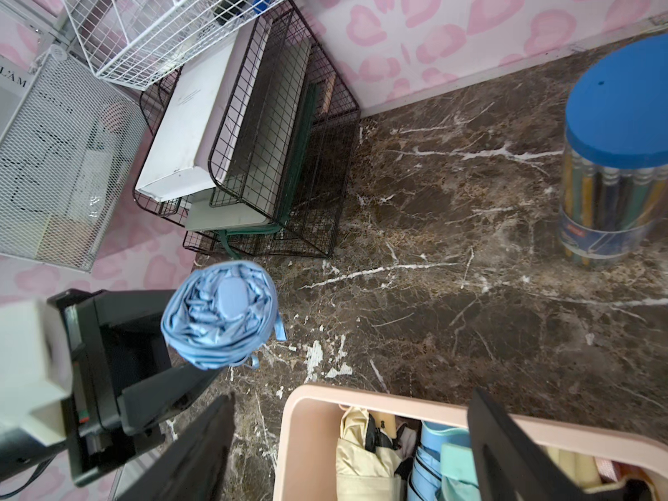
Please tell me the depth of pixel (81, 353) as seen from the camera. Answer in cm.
15.8 cm
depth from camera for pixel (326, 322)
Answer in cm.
46.4 cm
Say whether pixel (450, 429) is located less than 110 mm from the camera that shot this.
nope
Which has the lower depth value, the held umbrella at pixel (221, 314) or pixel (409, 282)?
the held umbrella at pixel (221, 314)
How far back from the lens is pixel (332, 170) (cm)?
56.5 cm
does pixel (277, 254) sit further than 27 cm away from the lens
yep
